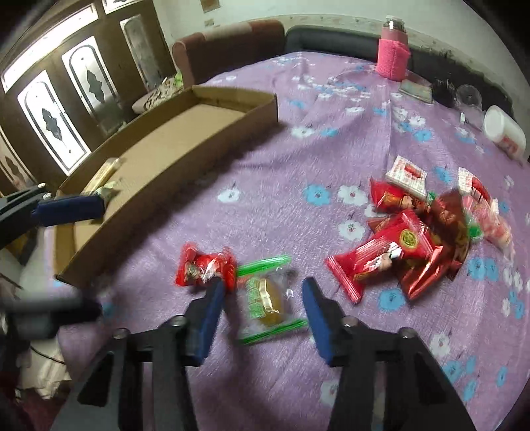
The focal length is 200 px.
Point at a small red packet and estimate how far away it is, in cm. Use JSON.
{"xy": [205, 269], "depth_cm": 12.9}
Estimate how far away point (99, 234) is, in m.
0.132
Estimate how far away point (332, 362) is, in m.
0.061
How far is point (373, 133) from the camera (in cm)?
19.4
